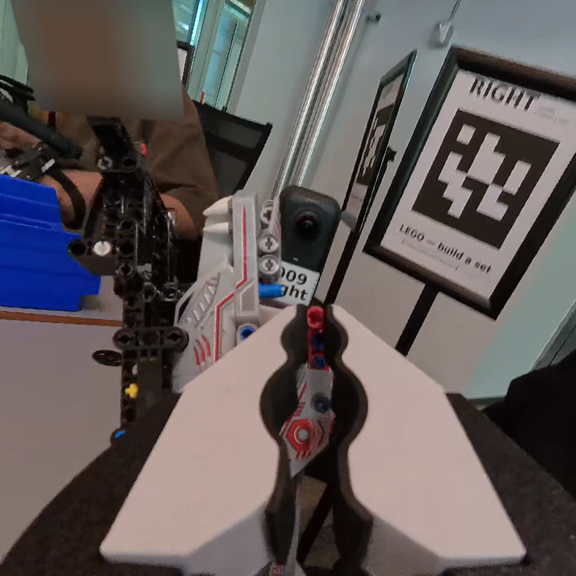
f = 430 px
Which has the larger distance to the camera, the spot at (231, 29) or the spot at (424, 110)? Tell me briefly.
The spot at (231, 29) sits farther back.
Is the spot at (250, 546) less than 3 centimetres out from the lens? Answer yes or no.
No.
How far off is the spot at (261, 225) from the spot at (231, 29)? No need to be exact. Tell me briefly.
The distance is about 535 centimetres.
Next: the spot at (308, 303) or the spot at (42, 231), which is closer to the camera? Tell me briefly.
the spot at (308, 303)
